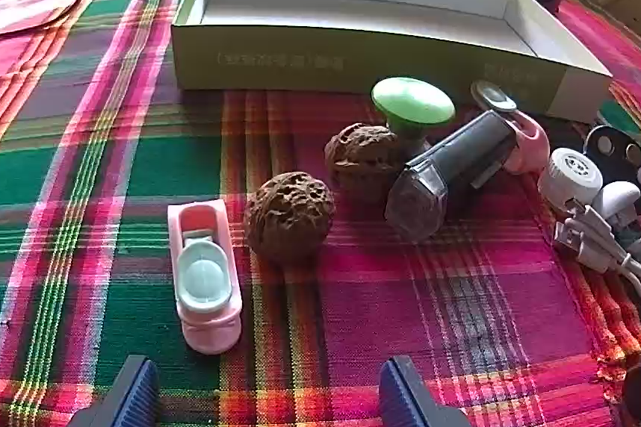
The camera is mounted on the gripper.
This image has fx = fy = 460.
1. Width of the pink clip at (x=208, y=295) please. Report lengths in cm. A rough figure will do. Format: JSON
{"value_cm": 2}
2. Longest side of the pink clip at (x=208, y=295) — how long? Report lengths in cm. A rough figure will do. Format: JSON
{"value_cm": 5}
3. Check which of the green knob and the box at (x=307, y=39) is farther from the camera. Format: JSON
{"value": "box"}
4. What's the range from the camera to the pink clip at (x=208, y=295)? Report lengths in cm. A rough figure will do. Format: JSON
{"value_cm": 12}
